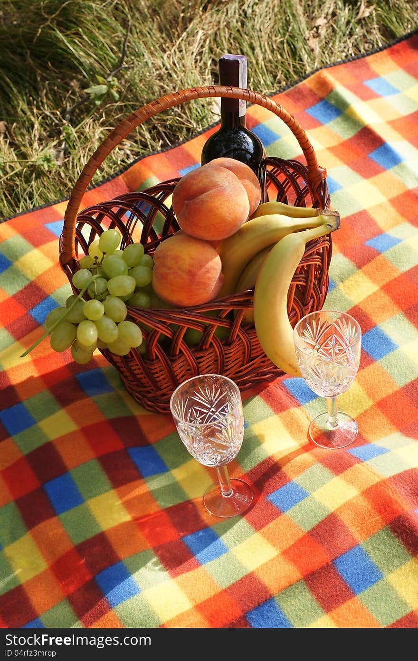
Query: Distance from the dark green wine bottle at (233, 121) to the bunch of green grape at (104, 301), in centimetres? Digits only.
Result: 29.4
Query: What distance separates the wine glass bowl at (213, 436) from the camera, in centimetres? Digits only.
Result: 89.9
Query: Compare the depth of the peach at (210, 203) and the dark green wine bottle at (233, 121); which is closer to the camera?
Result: peach
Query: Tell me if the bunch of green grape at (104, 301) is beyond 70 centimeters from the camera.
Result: yes
